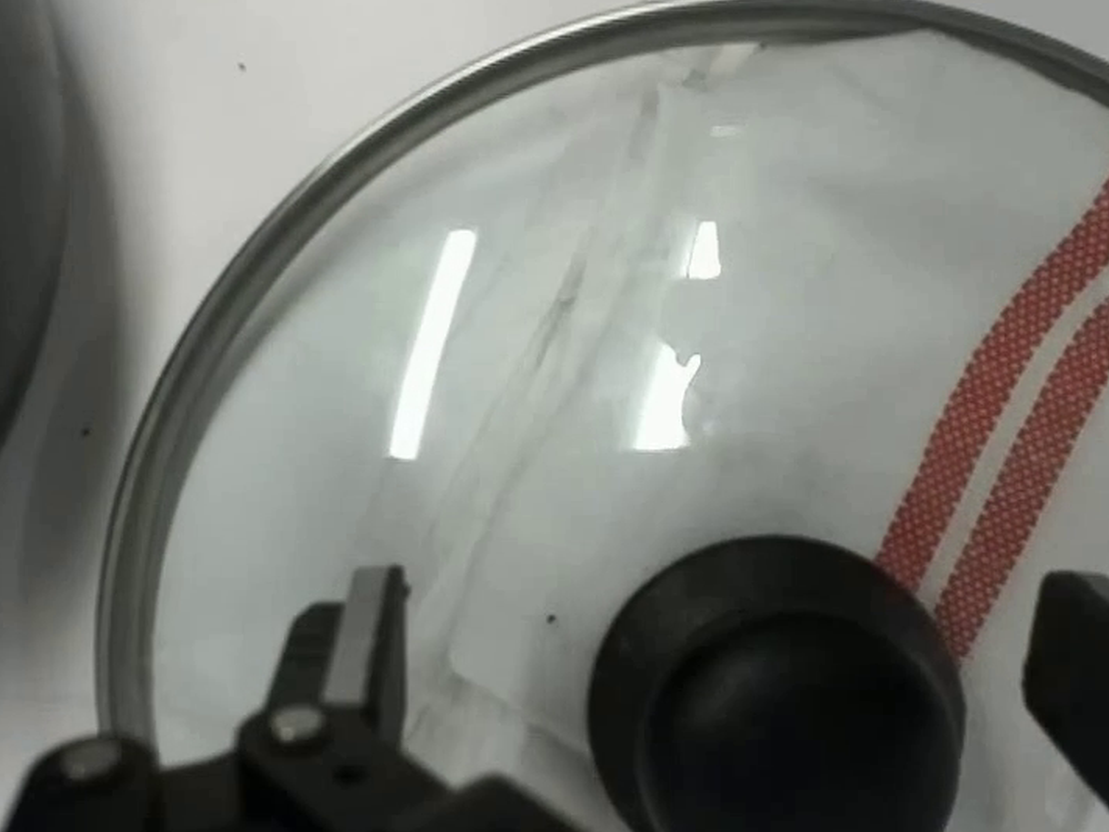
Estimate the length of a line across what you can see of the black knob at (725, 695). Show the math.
True span: about 6.0 cm
Opposite edges: (589, 689), (965, 708)
Span in the image = sqrt((965 - 589)^2 + (708 - 689)^2) = 376 px
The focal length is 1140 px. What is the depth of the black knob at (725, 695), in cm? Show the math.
Distance = focal length * true span / span in the image = 1140 * 6.0 / 376 = 18.2 cm
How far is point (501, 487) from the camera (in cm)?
22.6
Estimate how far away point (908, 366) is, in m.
0.208
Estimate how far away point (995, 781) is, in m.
0.210
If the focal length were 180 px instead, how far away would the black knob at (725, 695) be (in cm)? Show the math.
Distance = focal length * true span / span in the image = 180 * 6.0 / 376 = 2.9 cm
